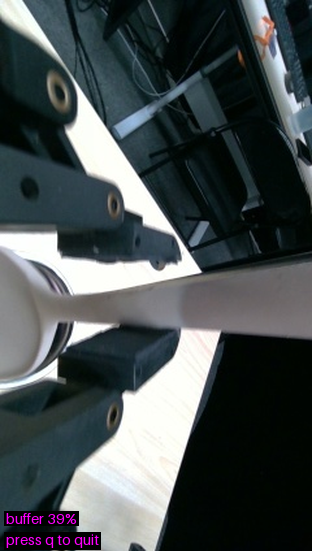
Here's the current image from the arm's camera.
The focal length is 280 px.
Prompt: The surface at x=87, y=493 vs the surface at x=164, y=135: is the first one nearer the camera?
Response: Yes.

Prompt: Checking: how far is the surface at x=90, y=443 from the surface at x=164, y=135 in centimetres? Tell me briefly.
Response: Approximately 187.4 centimetres.

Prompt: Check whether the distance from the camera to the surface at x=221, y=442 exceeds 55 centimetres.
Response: Yes.

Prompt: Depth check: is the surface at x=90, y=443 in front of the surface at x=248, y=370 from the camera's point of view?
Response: Yes.

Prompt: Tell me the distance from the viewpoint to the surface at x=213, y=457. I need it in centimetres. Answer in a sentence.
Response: The camera is 77.0 centimetres from the surface at x=213, y=457.

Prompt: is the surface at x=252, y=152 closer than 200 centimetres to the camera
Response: Yes.

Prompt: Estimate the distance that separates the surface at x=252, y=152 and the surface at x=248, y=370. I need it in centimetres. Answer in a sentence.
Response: I'd say 76.8 centimetres.

